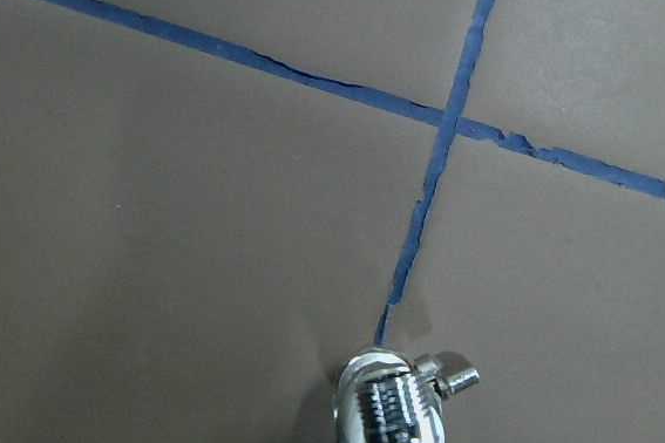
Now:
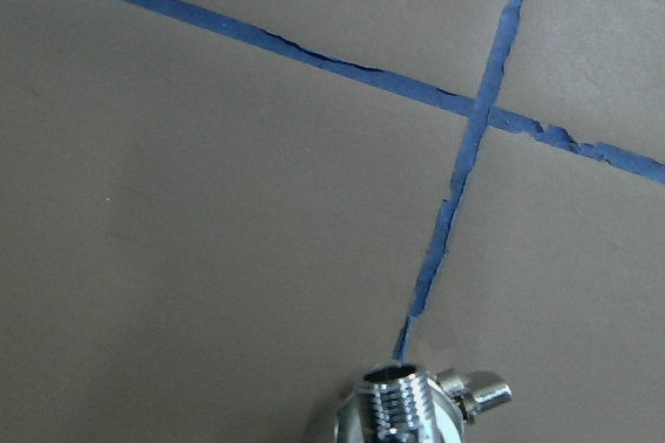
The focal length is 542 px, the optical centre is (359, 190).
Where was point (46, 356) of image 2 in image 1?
[66, 347]
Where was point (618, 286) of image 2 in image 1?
[572, 274]
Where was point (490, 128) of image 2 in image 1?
[458, 136]
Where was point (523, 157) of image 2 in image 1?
[487, 162]
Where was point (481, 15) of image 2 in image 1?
[449, 35]
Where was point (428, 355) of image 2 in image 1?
[405, 339]
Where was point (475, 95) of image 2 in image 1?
[444, 107]
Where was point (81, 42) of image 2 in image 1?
[89, 65]
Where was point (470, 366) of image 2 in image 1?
[442, 347]
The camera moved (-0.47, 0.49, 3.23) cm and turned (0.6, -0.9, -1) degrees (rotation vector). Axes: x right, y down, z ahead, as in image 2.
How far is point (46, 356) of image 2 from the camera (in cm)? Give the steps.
Same point in image 1: (66, 347)
Lens distortion: small
With the camera's turn undone = (66, 347) rotated by (-0.6, 0.9, 1) degrees = (73, 347)
Disparity in x = 73 - 46 = 27 px
Pixels from centre = 73 - 359 = -286 px
Depth = (focal length * move right - pixels from centre * move ahead) / disparity = (542 * (-0.47) - (-286) * 3.23) / 27 = (-254.74 - (-923.78)) / 27 = 669.04 / 27 = 24.8 cm
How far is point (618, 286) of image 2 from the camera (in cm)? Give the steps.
Same point in image 1: (572, 274)
Lens distortion: small
With the camera's turn undone = (572, 274) rotated by (-0.6, 0.9, 1) degrees = (581, 284)
Disparity in x = 581 - 618 = -37 px
Pixels from centre = 581 - 359 = 222 px
Depth = (focal length * move right - pixels from centre * move ahead) / disparity = (542 * (-0.47) - 222 * 3.23) / (-37) = (-254.74 - 717.06) / (-37) = -971.8 / (-37) = 26.3 cm
